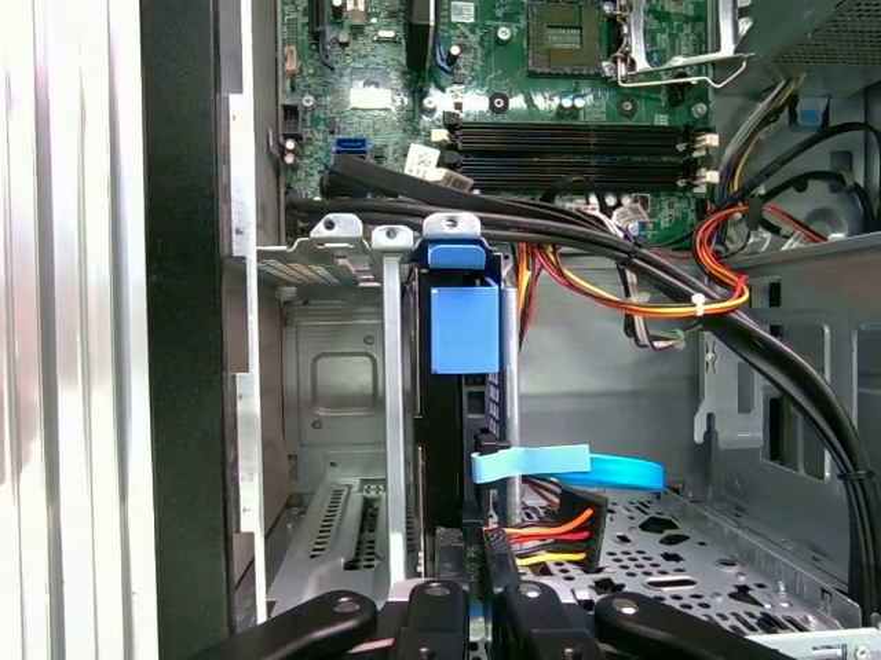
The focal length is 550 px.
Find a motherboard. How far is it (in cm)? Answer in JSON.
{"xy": [500, 88], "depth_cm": 30.6}
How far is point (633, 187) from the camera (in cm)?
30.7
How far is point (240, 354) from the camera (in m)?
0.15
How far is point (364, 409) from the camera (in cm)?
31.6
